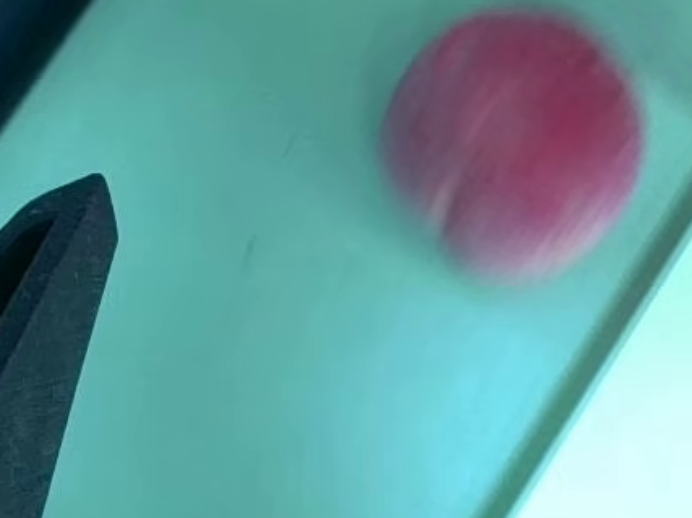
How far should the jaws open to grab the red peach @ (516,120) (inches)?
2.4 inches
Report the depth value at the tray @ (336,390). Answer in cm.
It's 31.6 centimetres away.
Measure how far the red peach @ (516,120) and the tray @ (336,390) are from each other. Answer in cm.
10.7 centimetres
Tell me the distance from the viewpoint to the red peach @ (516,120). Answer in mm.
255 millimetres from the camera.
